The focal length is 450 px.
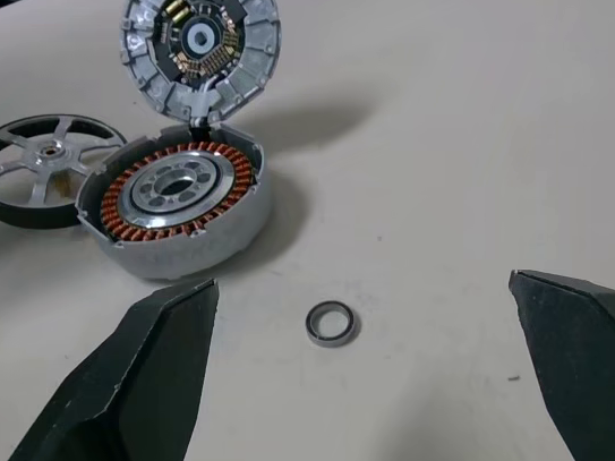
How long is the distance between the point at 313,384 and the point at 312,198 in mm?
107

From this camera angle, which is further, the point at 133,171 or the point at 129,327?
the point at 133,171

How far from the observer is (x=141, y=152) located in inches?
9.99

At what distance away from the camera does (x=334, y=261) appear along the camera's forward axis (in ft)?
0.672

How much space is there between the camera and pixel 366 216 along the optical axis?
0.731 feet

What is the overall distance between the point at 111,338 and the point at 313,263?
0.457 ft

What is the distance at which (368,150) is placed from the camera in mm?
264

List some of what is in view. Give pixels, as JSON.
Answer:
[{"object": "small loose ring", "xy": [332, 322]}]

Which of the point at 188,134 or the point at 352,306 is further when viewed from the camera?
the point at 188,134

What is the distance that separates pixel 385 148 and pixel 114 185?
151mm

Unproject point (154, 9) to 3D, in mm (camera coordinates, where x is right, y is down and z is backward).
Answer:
(-85, -123, -251)

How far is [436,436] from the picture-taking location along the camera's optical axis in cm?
14.2

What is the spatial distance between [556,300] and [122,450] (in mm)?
78

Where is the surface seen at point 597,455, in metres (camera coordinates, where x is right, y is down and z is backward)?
(0.048, 0.037, -0.071)

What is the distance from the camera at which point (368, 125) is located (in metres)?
0.285

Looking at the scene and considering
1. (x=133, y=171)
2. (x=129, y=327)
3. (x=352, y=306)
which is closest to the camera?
(x=129, y=327)

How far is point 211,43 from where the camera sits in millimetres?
254

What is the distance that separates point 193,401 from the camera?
0.283ft
